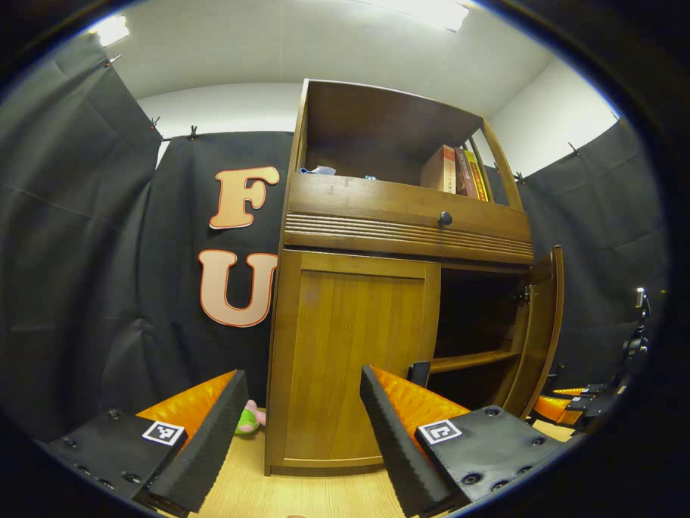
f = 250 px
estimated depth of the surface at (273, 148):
984 millimeters
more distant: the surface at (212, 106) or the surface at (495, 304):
the surface at (212, 106)
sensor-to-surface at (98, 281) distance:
484 millimeters
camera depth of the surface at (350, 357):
372 millimeters
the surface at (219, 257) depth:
845 millimeters
